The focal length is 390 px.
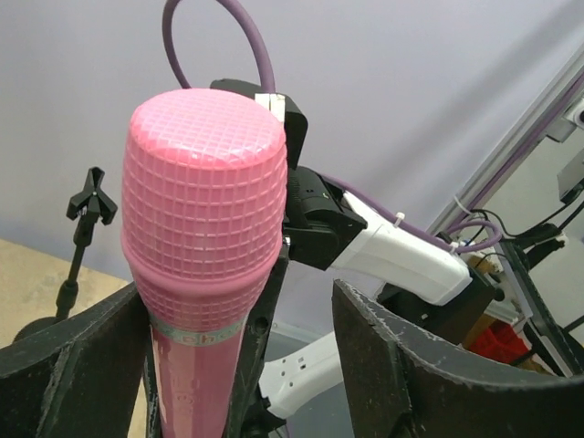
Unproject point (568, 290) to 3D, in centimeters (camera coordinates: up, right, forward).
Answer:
(-47.6, 183.2, 271.4)

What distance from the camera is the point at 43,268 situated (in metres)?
0.676

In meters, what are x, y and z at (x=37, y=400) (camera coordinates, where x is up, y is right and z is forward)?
(-0.033, -0.046, 0.067)

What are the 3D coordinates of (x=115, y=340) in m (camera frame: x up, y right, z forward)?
(-0.034, -0.049, 0.104)

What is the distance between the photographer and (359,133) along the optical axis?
2.148 feet

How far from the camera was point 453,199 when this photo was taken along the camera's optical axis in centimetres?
72.6

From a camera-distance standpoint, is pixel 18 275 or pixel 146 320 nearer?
pixel 146 320

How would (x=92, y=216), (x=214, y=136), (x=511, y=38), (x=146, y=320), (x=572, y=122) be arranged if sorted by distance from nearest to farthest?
(x=214, y=136) < (x=146, y=320) < (x=92, y=216) < (x=511, y=38) < (x=572, y=122)

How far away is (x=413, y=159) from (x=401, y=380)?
65.0 centimetres

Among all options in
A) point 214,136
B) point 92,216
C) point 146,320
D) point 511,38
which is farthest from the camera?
point 511,38

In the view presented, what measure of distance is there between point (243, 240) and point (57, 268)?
2.431 feet

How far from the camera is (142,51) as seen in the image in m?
0.563

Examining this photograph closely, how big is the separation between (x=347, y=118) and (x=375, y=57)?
9.7cm

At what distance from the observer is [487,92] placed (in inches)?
24.97

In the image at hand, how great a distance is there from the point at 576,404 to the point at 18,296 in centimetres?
75.2

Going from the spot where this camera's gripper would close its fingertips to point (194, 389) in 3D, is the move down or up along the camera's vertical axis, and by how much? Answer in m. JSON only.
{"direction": "down", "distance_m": 0.035}

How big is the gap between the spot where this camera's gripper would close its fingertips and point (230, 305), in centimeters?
4.3

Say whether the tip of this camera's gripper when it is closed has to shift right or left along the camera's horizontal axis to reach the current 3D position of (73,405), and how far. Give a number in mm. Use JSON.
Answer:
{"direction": "left", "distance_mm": 28}

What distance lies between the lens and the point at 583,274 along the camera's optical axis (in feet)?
8.820

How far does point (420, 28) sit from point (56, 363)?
62.9cm

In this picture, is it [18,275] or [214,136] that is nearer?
[214,136]

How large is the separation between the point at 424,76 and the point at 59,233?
699 mm

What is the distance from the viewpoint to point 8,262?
2.128 ft

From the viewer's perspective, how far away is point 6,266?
64.1 centimetres

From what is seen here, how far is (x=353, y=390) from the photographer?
0.116 m

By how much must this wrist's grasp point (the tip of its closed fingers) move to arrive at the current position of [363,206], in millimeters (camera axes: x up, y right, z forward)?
(37, 83, 212)

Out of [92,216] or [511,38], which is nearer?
[92,216]
